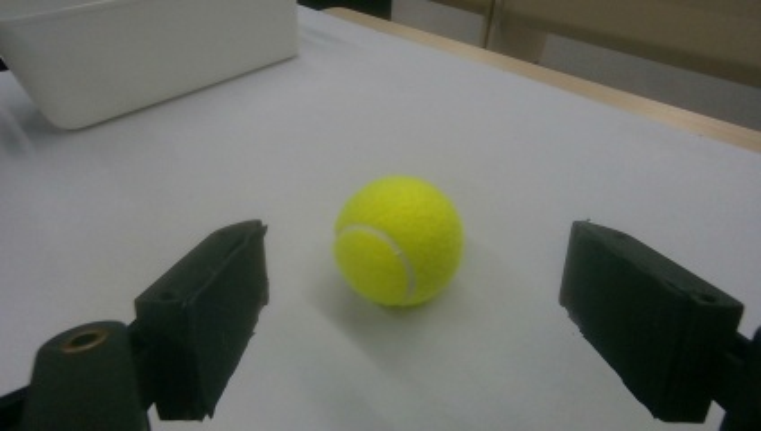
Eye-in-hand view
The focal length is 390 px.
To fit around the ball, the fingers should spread 6.3 cm.
